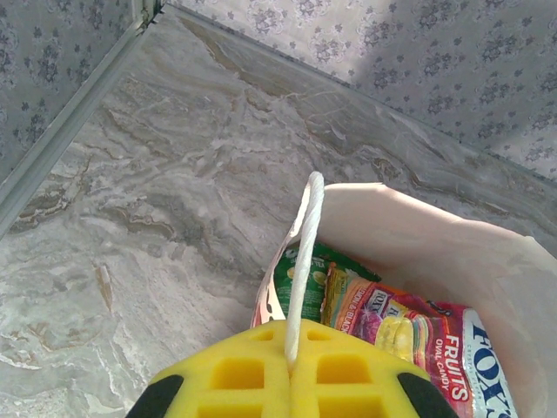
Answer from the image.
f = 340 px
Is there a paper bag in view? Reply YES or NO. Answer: YES
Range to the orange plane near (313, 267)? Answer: I can't spot any orange plane.
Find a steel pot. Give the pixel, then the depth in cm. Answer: The camera can't see the steel pot from here.
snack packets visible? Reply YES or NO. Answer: YES
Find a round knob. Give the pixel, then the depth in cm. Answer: No round knob in view, so I can't say.
